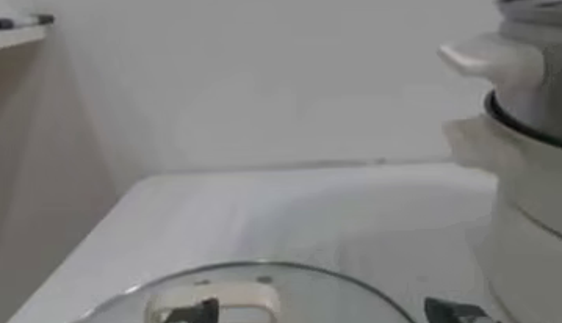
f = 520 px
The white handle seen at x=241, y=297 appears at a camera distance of 308 millimeters.
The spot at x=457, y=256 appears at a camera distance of 457 millimeters.
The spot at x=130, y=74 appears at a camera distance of 677 millimeters.
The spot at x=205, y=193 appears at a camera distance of 642 millimeters.
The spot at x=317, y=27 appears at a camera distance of 636 millimeters.
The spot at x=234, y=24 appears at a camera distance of 644 millimeters.
